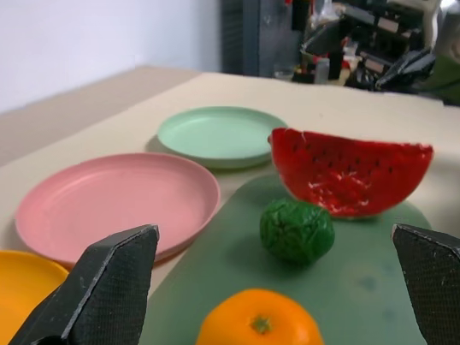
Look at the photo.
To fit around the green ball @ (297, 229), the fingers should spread 5.9 cm.
